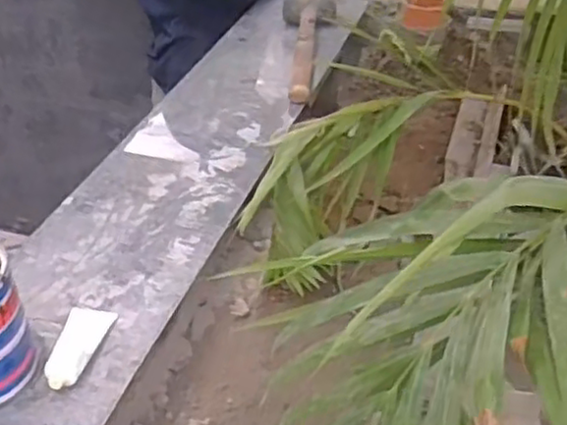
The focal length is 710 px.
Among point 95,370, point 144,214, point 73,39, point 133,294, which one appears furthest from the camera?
point 73,39

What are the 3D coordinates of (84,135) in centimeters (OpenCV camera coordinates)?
(-54.9, -21.1, 192.6)

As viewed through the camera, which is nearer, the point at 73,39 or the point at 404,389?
the point at 404,389

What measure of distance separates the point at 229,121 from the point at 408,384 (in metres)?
0.588

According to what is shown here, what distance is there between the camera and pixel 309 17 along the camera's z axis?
3.982 ft

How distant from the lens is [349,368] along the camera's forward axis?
0.524 meters

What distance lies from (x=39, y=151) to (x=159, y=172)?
1258mm

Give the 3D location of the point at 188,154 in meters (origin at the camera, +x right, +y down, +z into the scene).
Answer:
(-0.127, -0.077, 0.936)

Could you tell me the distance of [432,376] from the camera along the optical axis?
0.483 meters

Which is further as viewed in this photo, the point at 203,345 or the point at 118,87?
the point at 118,87

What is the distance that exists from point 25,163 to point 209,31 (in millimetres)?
982

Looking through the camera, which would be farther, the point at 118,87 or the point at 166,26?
the point at 118,87

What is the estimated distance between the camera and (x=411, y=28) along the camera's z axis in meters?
1.312

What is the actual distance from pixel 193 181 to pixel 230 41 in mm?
418

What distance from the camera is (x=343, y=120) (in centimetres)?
75.0

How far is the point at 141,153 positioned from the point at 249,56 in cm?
31.7

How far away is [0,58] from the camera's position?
188.2 centimetres

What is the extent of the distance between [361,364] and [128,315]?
28.3cm

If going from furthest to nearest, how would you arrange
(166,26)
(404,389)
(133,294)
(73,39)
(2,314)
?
1. (73,39)
2. (166,26)
3. (133,294)
4. (2,314)
5. (404,389)

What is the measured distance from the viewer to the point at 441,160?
1.084m

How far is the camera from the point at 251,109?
1018 millimetres

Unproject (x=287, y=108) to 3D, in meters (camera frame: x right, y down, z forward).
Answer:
(0.006, -0.151, 1.024)

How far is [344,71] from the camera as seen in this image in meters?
1.260
